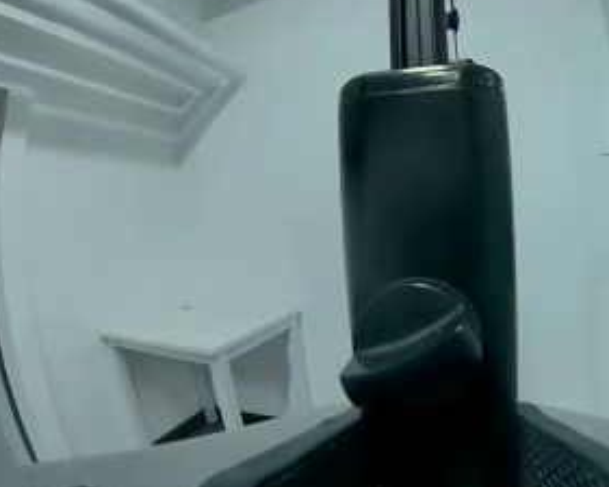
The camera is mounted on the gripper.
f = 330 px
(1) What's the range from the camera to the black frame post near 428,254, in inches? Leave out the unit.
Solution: 2.9
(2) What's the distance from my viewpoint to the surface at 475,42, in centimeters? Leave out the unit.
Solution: 123.2
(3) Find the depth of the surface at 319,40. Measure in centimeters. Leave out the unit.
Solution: 163.6
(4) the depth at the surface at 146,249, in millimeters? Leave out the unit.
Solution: 1945
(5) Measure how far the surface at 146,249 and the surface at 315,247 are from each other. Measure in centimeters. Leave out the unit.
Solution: 98.6
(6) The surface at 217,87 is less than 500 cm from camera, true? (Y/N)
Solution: Y.
